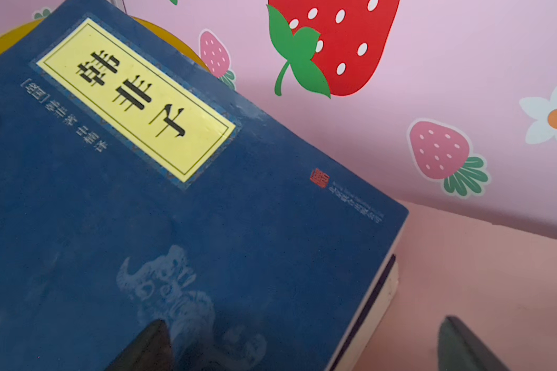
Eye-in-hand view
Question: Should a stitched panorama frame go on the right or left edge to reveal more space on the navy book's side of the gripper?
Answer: left

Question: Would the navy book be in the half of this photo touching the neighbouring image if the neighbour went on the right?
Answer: no

